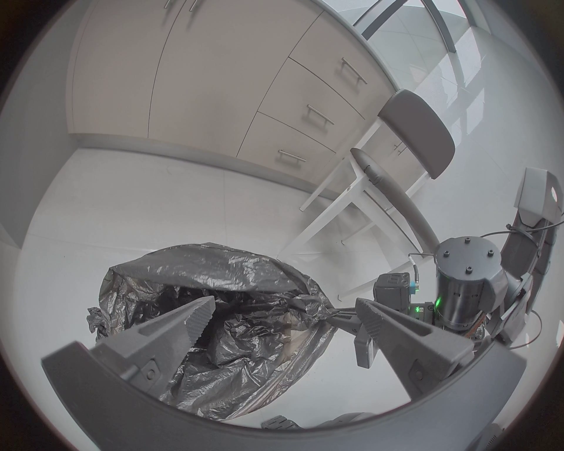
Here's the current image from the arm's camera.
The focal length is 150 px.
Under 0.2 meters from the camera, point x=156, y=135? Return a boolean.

false

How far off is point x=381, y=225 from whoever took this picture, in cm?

35.2 centimeters

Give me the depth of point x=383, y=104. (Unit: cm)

50.8 centimeters

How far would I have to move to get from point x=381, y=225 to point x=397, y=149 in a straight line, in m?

0.779 meters

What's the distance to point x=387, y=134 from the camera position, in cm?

66.0 centimeters

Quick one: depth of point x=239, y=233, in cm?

54.9 centimeters

